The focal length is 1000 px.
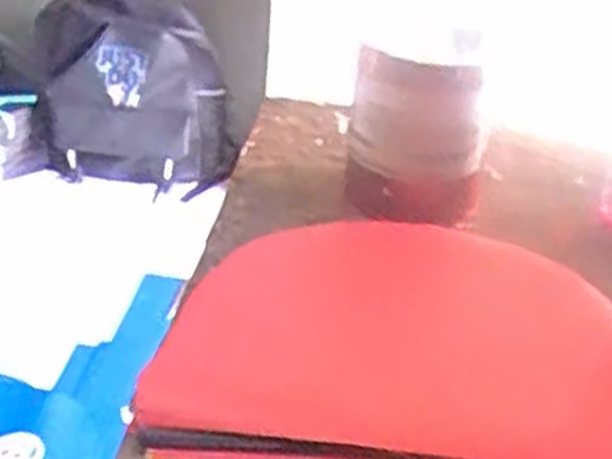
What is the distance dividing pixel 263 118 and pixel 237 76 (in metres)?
0.887

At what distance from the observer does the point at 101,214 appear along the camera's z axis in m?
1.869

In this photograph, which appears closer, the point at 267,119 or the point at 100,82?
the point at 267,119

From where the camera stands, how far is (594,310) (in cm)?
66.8

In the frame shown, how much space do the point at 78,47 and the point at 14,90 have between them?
0.182 metres

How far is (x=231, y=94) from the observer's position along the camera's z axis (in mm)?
1774

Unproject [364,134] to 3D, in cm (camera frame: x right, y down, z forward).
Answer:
(4.3, -6.9, 73.7)

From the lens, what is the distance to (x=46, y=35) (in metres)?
1.714

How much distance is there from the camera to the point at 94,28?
5.514 feet

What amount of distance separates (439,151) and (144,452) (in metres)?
0.309

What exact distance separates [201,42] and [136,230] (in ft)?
1.238

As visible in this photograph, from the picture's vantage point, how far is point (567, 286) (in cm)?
67.7

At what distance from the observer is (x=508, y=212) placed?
2.782 ft

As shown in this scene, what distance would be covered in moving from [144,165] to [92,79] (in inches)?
7.97

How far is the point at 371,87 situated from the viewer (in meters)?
0.715

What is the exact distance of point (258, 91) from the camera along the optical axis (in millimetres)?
1753

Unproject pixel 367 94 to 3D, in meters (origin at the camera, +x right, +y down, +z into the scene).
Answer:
(0.044, -0.096, 0.722)

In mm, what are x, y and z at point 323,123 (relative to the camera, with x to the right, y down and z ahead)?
(15, -93, 892)

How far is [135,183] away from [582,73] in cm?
125.7
